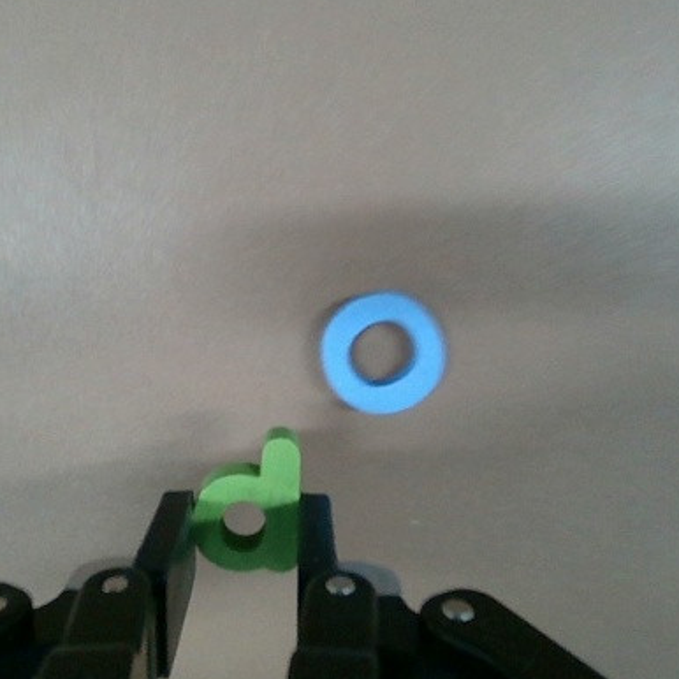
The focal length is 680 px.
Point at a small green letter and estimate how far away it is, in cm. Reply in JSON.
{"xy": [271, 486], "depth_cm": 15.8}
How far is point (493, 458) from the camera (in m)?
0.190
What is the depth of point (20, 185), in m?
0.183
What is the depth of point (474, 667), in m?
0.099
